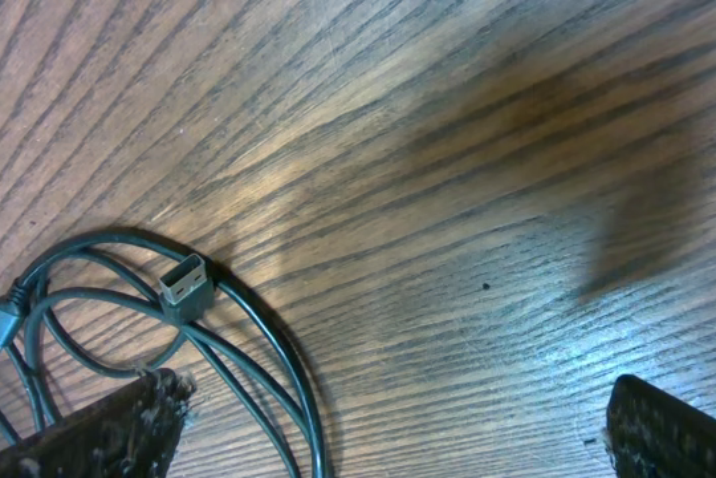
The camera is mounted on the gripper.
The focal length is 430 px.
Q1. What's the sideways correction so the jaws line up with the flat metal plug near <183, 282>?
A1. Left: 6.5 cm

